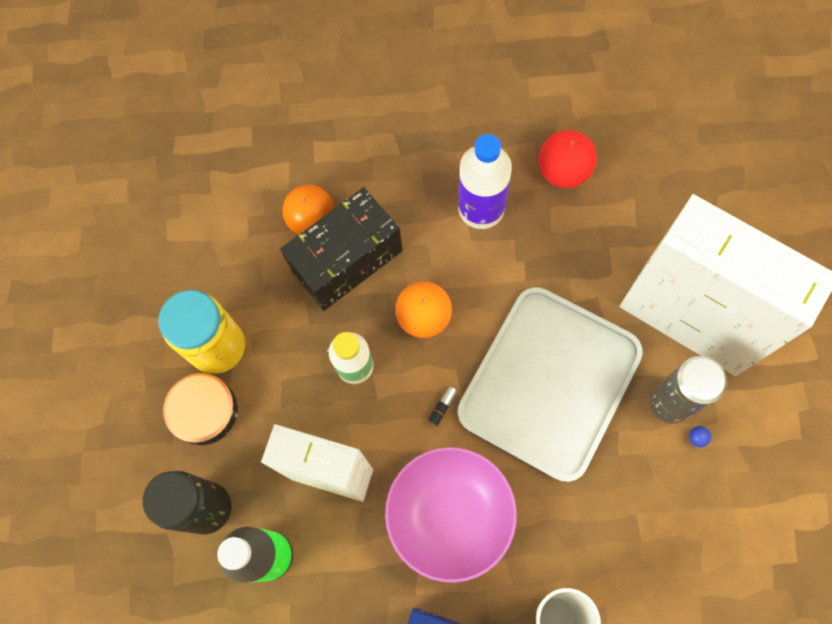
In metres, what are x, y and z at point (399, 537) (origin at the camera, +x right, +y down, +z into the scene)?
(-0.019, 0.261, 0.945)

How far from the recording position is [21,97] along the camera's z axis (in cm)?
116.8

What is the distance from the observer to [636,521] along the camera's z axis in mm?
967

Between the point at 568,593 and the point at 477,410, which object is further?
the point at 477,410

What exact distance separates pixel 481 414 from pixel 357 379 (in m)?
0.159

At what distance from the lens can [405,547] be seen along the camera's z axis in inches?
37.13

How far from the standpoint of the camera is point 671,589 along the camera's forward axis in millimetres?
943

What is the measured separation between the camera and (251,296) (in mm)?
1067

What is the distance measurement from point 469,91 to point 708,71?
0.336m

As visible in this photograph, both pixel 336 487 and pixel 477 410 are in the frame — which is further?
pixel 477 410

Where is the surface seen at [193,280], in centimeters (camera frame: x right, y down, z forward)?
(-29.3, -4.1, 107.6)

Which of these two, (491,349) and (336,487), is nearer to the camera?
(336,487)

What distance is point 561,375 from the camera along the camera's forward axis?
1.019 m

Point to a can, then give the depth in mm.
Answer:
(688, 389), 877 mm

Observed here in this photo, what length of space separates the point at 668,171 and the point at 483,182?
0.971ft

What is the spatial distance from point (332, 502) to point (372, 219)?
0.348m

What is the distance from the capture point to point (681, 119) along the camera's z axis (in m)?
1.124

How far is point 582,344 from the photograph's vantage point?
103.0cm
